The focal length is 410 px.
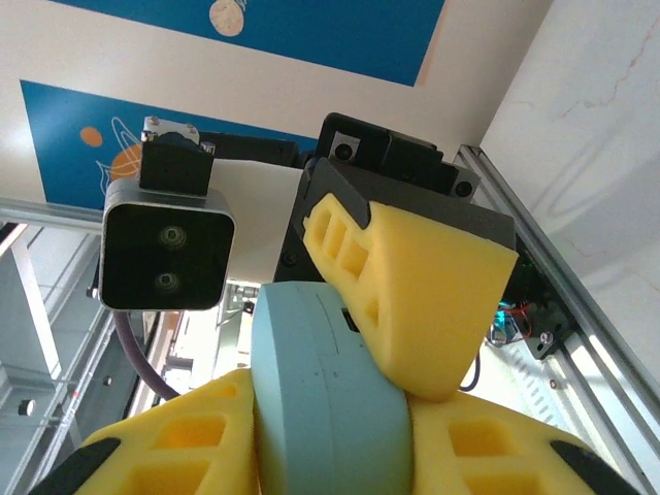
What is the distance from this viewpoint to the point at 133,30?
1.934ft

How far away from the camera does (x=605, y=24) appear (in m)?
0.45

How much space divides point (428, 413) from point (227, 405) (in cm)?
3.7

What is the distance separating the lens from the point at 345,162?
14.2 cm

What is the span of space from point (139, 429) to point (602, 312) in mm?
456

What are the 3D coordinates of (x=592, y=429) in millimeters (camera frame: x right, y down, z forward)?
(260, 179, 394)

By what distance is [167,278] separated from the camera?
14.0 cm

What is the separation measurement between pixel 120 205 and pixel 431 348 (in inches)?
3.95

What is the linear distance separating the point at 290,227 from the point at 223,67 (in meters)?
0.57

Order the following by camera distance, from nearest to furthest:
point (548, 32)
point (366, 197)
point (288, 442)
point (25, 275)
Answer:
point (288, 442) < point (366, 197) < point (548, 32) < point (25, 275)

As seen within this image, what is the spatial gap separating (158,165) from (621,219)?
435 mm

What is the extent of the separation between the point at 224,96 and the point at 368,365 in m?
0.66

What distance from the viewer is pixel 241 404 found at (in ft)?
0.25

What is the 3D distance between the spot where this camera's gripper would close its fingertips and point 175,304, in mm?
76

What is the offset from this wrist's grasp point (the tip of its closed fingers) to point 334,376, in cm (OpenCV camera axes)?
(0.0, -1.0, -2.1)

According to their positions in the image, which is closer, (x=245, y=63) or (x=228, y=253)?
(x=228, y=253)

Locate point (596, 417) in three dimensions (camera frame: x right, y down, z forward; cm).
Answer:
(26.2, 16.6, 39.1)

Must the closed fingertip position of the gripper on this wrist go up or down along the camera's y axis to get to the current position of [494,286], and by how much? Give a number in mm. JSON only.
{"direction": "up", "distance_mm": 26}

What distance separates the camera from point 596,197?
43.0 cm

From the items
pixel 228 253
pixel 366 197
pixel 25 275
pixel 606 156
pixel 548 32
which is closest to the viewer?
pixel 366 197

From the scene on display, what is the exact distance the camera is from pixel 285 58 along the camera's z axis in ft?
2.05

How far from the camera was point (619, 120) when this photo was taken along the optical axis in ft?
1.36

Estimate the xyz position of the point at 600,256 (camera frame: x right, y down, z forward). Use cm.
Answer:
(28.1, 0.9, 41.3)

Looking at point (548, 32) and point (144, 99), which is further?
point (144, 99)

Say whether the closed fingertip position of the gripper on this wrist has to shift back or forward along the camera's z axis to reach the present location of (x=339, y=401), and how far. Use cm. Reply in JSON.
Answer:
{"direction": "back", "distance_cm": 2.4}

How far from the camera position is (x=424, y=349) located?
75mm

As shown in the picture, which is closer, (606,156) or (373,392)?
(373,392)
